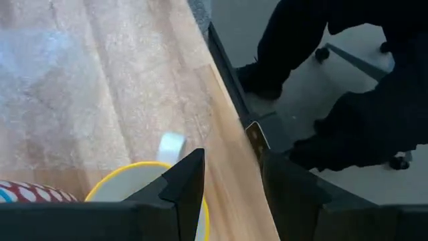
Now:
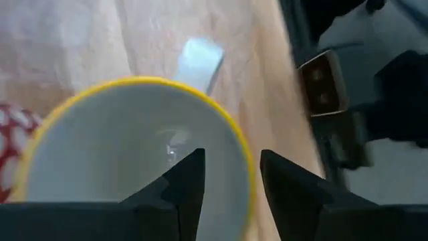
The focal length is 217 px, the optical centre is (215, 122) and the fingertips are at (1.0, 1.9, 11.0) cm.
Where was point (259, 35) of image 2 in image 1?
[216, 110]
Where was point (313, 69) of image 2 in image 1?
[252, 130]
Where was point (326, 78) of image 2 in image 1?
[261, 136]
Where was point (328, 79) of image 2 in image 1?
[262, 137]
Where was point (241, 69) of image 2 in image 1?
[206, 136]
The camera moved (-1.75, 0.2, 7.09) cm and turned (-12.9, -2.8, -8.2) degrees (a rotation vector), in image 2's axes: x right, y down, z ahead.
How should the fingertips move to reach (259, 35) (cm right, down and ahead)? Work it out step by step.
Same point in image 1: (216, 110)
Lens distortion: small
Without the rotation = (216, 110) rotated by (12.9, 2.8, 8.2) degrees = (232, 61)
Disparity in x = 232 − 259 = -27 px
Pixels from centre = 232 − 215 = 17 px
Depth = (focal length × move right − pixels from centre × move ahead) / disparity = (217 × (-1.75) − 17 × 7.09) / (-27) = (-379.75 − 120.53) / (-27) = -500.28 / (-27) = 18.5 cm
Right of the camera = (x − centre x) × depth / focal length = (259 − 215) × 18.5 / 217 = 3.8 cm
Down from the camera = (y − centre y) × depth / focal length = (35 − 122) × 18.5 / 217 = -7.4 cm
From the fingertips = (right, down, depth) − fingertips = (3.8, -7.4, 18.5) − (1.0, 1.9, 11.0) = (2.8, -9.3, 7.5) cm
Between the fingers? no
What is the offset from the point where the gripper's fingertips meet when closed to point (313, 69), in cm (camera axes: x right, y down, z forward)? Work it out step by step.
Same point in image 1: (252, 130)
Lens distortion: small
Without the rotation = (252, 130) rotated by (12.9, 2.8, 8.2) degrees = (266, 87)
Disparity in x = 266 − 313 = -47 px
Pixels from centre = 266 − 215 = 51 px
Depth = (focal length × move right − pixels from centre × move ahead) / disparity = (217 × (-1.75) − 51 × 7.09) / (-47) = (-379.75 − 361.59) / (-47) = -741.34 / (-47) = 15.8 cm
Right of the camera = (x − centre x) × depth / focal length = (313 − 215) × 15.8 / 217 = 7.1 cm
Down from the camera = (y − centre y) × depth / focal length = (69 − 122) × 15.8 / 217 = -3.9 cm
From the fingertips = (right, down, depth) − fingertips = (7.1, -3.9, 15.8) − (1.0, 1.9, 11.0) = (6.1, -5.8, 4.8) cm
Between the fingers? no
